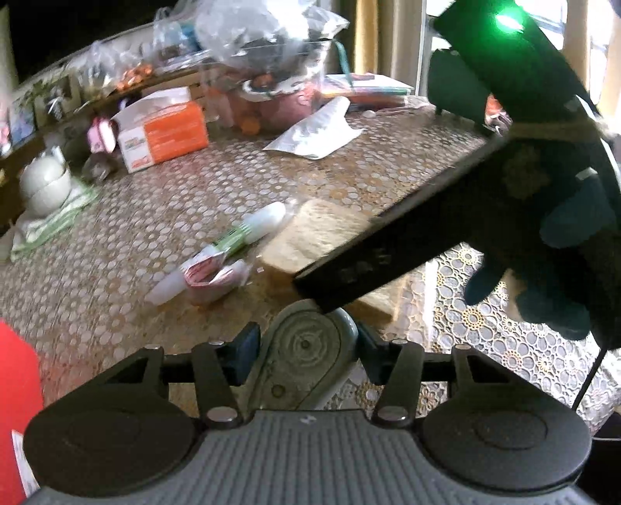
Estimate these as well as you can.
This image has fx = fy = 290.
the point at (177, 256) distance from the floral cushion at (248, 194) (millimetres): Can't see any floral cushion
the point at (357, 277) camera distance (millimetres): 105
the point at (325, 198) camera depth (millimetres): 296
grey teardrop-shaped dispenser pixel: (299, 373)
